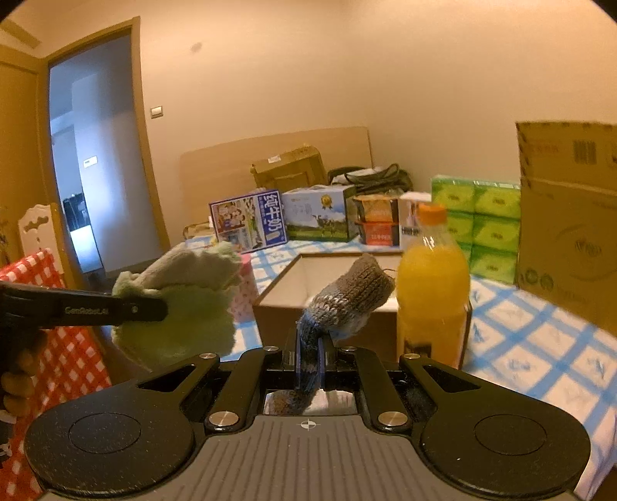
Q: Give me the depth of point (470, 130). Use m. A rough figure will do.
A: It's about 1.12 metres away.
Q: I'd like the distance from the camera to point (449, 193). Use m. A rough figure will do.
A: It's 0.68 metres away.
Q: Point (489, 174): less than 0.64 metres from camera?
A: no
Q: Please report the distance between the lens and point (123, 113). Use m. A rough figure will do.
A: Around 2.17 metres.
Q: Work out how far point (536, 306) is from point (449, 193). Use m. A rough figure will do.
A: Just about 0.37 metres.
